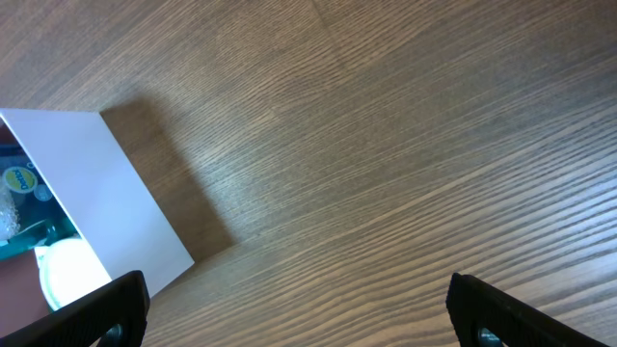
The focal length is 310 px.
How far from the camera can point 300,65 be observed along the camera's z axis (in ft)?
0.91

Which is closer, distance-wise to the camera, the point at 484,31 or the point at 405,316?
the point at 484,31

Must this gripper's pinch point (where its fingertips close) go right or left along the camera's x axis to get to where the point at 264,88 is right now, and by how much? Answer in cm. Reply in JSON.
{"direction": "left", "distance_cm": 3.7}

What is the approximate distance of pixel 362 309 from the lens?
0.30 metres

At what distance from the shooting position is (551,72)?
237mm

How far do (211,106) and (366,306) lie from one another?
241 millimetres

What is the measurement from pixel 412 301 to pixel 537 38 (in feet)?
0.79

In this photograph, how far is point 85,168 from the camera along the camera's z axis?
277mm

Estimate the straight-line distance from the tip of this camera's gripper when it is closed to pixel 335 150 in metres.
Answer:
0.20

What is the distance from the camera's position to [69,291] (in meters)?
0.27

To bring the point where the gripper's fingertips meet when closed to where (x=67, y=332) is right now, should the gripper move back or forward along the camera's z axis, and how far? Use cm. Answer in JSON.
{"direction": "back", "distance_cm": 3.3}

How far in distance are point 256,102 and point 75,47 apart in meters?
0.21

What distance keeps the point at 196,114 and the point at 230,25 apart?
0.09 metres

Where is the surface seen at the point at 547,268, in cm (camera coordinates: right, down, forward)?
(20.2, 8.0, 25.8)

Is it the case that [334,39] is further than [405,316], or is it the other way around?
[405,316]

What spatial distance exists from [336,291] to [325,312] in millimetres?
26

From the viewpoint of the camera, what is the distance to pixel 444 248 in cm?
27.3

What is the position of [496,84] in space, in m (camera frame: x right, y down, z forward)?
(0.151, -0.070, 0.246)

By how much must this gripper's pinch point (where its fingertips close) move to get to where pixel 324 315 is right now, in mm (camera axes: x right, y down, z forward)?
(19, 106, 212)

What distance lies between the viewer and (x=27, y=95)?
0.34m

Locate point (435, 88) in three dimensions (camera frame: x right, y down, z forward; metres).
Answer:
(0.107, -0.069, 0.256)

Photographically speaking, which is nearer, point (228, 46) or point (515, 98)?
point (515, 98)

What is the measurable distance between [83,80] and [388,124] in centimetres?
31.5

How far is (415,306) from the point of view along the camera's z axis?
287 millimetres

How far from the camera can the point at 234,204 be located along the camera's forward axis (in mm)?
310
